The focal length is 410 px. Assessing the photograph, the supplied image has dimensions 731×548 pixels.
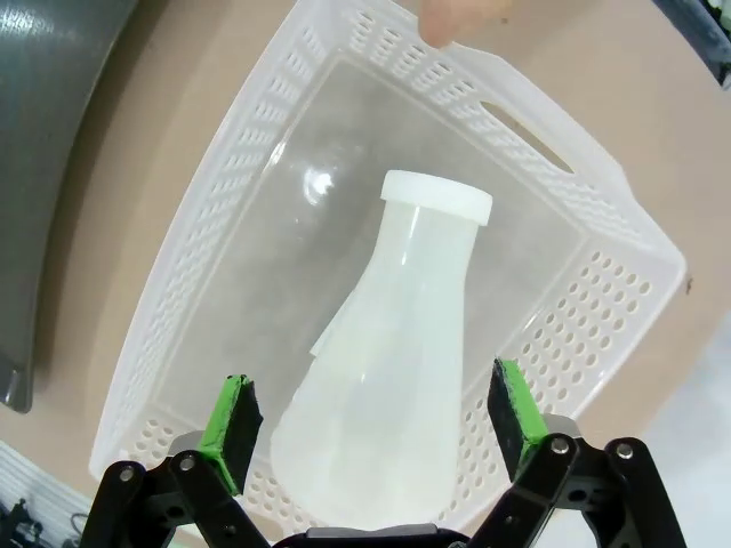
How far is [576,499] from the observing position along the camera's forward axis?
0.092 m

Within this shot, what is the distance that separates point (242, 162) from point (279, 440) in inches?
5.38

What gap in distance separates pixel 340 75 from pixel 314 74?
0.048 feet

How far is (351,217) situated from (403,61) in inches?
3.55

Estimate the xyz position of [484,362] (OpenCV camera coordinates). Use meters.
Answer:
(0.077, 0.052, 0.263)

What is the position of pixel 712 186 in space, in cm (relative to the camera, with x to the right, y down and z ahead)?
(25.6, -7.3, 22.4)

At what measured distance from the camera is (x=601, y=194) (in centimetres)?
16.5

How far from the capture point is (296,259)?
0.228 metres

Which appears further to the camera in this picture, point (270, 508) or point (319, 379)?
point (270, 508)

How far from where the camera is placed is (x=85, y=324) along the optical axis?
0.237 meters

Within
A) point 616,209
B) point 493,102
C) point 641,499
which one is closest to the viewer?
point 641,499

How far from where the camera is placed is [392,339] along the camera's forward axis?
0.182 m

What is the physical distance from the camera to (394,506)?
0.188 m

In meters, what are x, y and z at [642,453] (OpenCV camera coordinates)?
(0.074, 0.046, 0.087)

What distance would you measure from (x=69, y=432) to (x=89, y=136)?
247mm

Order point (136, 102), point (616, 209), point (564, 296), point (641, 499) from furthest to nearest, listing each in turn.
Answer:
point (564, 296) → point (136, 102) → point (616, 209) → point (641, 499)

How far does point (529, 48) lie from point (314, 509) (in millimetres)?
274

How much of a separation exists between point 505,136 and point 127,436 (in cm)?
28.4

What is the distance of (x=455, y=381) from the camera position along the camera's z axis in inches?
7.77

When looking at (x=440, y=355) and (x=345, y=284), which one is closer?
(x=440, y=355)

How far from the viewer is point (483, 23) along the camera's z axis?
186mm

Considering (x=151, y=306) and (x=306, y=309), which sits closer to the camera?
(x=151, y=306)

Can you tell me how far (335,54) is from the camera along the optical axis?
18.9 cm
